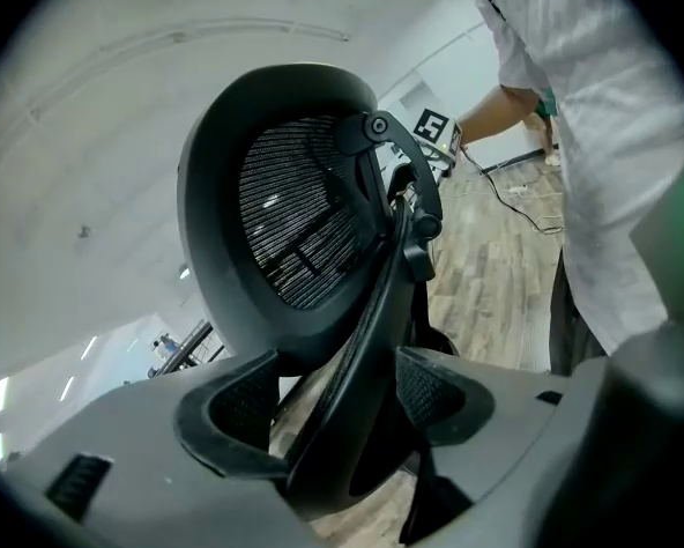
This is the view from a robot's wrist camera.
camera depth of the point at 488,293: 129.2 cm.
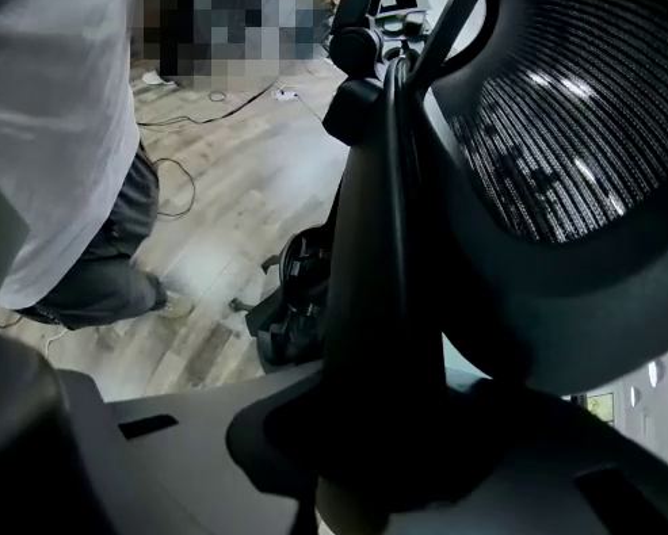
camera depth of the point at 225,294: 115.8 cm.
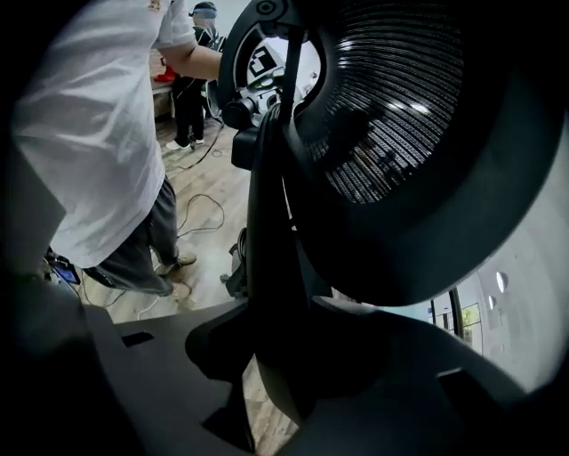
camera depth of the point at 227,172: 176.3 cm.
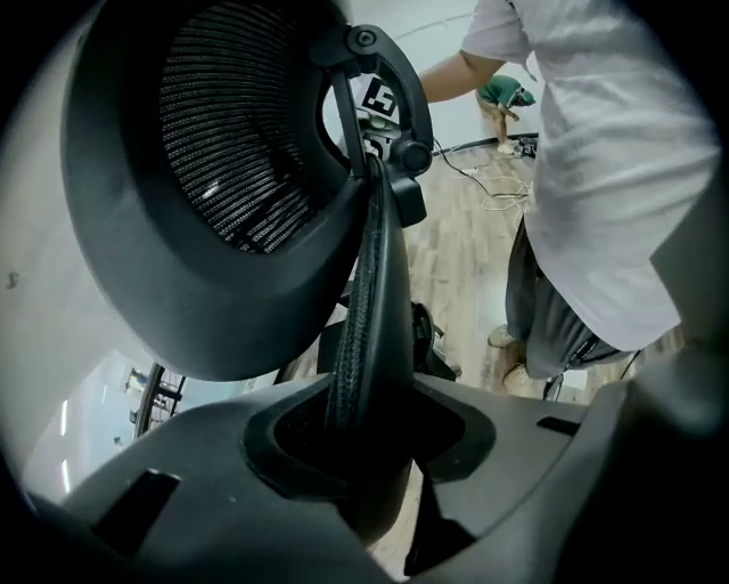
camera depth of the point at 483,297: 123.6 cm.
